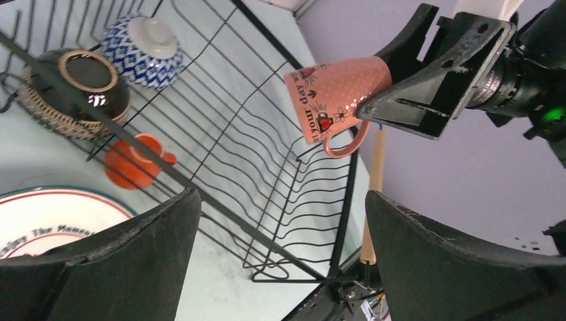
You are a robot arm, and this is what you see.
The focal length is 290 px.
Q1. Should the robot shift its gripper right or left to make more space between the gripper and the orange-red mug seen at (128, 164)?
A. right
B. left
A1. A. right

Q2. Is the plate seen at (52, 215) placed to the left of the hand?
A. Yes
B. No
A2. A. Yes

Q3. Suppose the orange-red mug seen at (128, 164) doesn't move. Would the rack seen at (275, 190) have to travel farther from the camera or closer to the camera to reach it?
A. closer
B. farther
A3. A. closer

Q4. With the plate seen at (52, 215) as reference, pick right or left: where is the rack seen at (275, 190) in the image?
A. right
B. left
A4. A. right

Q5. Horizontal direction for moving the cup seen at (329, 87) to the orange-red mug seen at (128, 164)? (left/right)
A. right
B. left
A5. B. left

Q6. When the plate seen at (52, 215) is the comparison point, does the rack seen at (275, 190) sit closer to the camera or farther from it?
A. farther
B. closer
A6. A. farther

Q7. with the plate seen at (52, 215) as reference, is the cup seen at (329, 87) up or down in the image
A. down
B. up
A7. B. up

